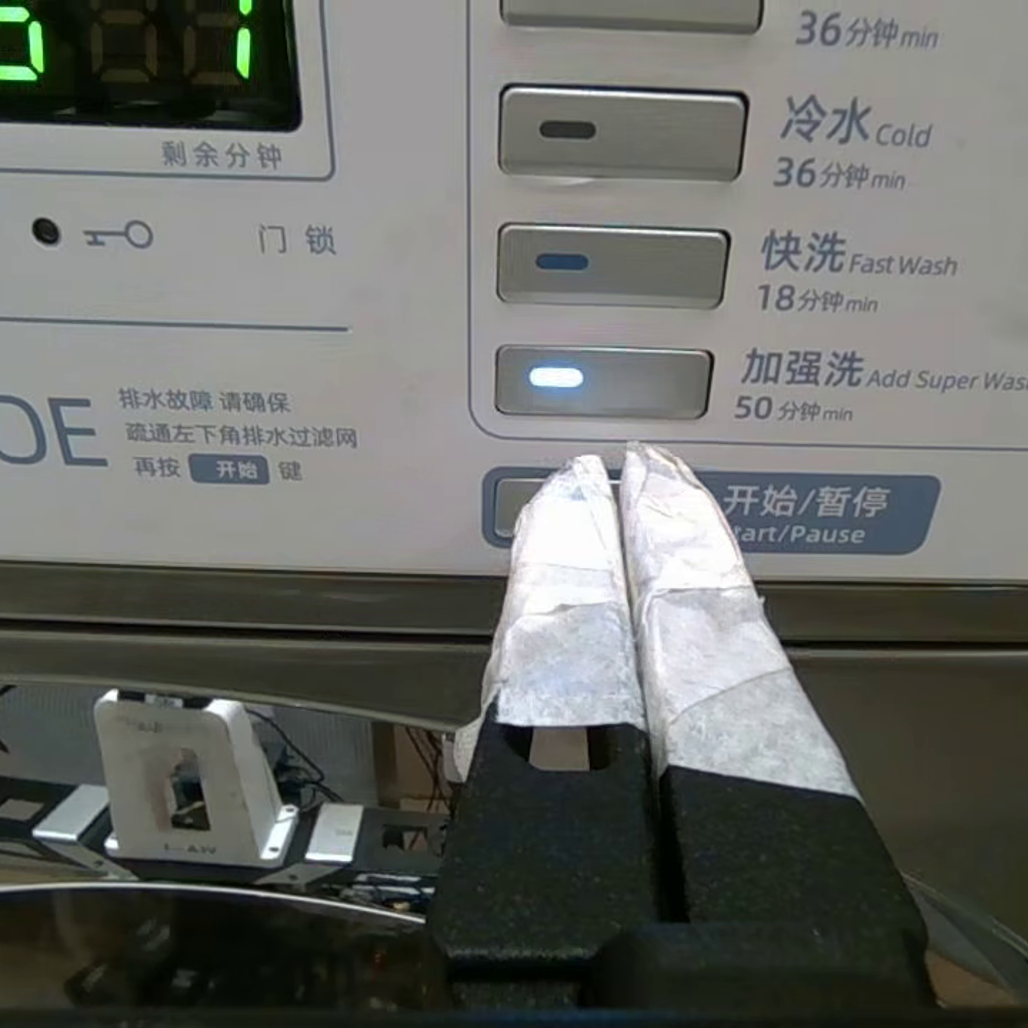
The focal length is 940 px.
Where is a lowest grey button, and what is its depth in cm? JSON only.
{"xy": [557, 380], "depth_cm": 13.0}
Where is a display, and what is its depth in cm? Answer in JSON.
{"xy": [119, 62], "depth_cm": 11.0}
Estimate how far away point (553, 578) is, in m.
0.102
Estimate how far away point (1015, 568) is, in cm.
15.1
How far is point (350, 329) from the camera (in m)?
0.126
